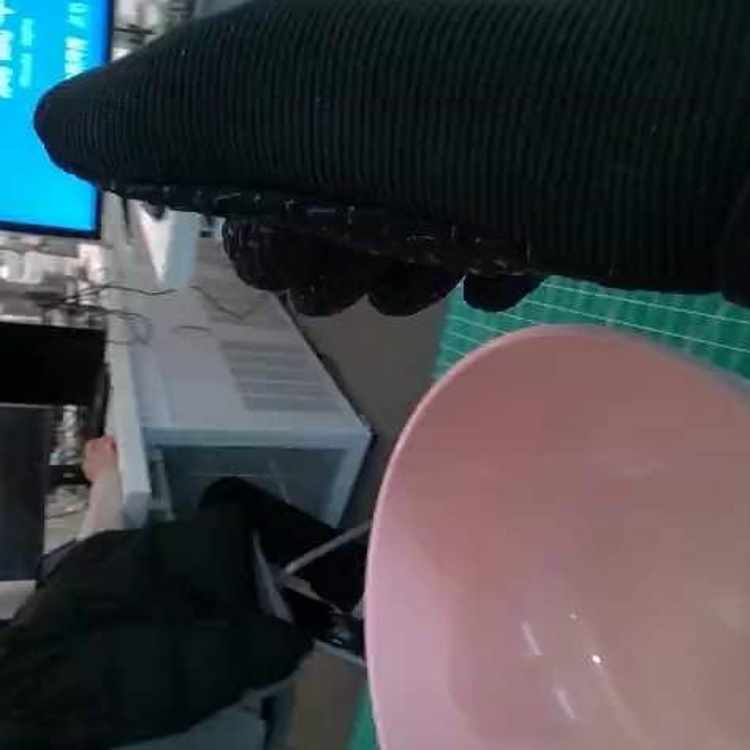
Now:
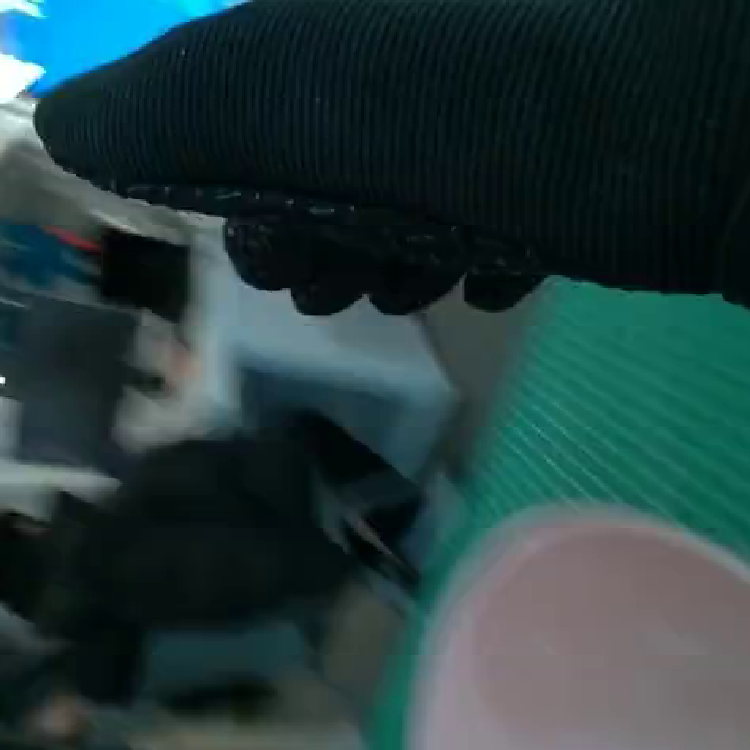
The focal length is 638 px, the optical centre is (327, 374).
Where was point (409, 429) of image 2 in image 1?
[331, 477]
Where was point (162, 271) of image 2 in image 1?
[64, 360]
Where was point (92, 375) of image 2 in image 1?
out of view
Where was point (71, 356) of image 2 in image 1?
out of view
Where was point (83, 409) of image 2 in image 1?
out of view
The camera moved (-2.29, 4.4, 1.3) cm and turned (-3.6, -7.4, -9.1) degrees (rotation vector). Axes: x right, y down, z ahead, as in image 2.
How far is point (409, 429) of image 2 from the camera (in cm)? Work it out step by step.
Match in image 1: (331, 477)
Lens distortion: small
With the camera's turn undone = (331, 477) rotated by (3.6, 7.4, 9.1) degrees = (400, 443)
Parallax in y = 443 - 429 = 14 px
Pixels from centre = 443 - 374 = 69 px
Depth = (focal length * move down - pixels from centre * move ahead) / parallax = (638 * 4.4 - 69 * 1.3) / 14 = (2807.2 - 89.7) / 14 = 2717.5 / 14 = 194.1 cm
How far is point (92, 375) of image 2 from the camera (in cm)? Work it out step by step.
Match in image 1: out of view, so can't triangulate
Estimated depth ~ 190.1 cm
